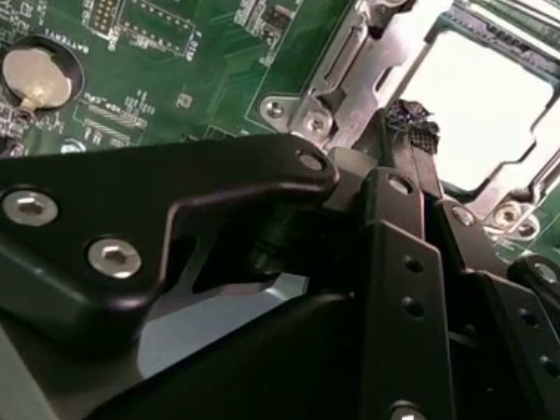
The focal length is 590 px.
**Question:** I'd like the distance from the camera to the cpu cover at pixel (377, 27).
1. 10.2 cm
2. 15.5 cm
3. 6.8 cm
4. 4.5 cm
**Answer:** 2

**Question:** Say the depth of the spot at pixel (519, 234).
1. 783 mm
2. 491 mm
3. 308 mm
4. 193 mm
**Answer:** 4

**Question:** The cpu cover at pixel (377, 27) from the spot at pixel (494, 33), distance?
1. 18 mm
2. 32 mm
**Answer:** 2

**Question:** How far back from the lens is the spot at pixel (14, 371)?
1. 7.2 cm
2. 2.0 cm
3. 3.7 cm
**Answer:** 1

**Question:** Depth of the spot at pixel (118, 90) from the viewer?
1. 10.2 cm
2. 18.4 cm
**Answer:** 2

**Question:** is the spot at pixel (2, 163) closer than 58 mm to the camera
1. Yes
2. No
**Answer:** 2

